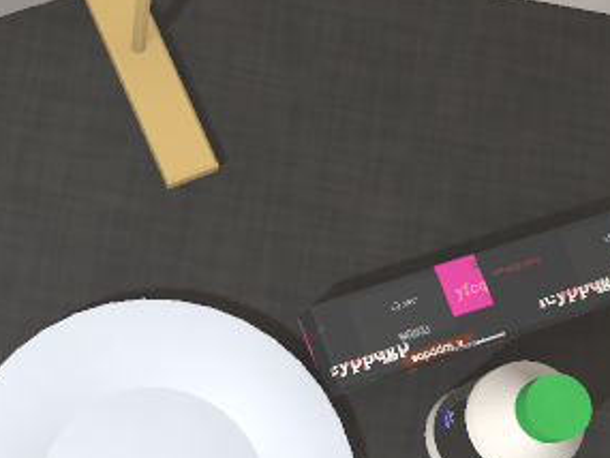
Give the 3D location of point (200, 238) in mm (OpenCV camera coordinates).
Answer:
(-58, 5, 635)

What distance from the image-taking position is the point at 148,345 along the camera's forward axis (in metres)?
0.60

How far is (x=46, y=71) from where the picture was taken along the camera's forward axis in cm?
64.7

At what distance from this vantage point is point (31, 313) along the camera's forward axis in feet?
1.98

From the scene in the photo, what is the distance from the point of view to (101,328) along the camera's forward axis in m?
0.60

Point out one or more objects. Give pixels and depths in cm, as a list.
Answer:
- box (471, 302): 61.6 cm
- bottle (508, 424): 53.8 cm

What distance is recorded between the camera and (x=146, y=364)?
0.60 m

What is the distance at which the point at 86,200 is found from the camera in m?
0.63

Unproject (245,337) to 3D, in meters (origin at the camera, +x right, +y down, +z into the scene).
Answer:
(-0.032, 0.057, 0.608)

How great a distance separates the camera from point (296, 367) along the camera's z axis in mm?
608

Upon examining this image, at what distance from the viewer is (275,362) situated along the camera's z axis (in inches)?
23.91
